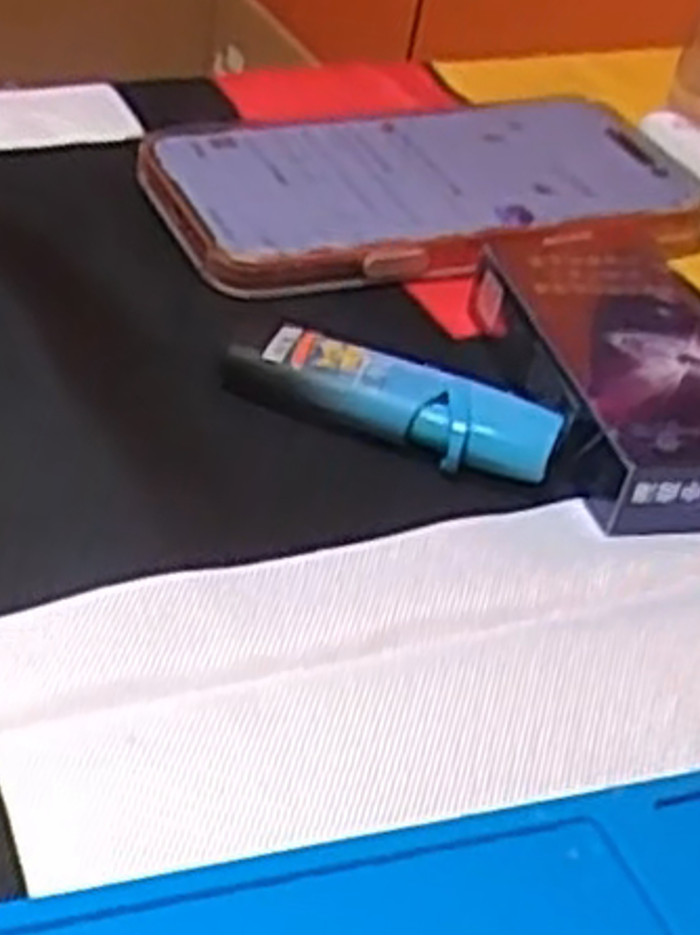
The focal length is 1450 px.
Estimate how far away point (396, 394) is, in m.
0.35
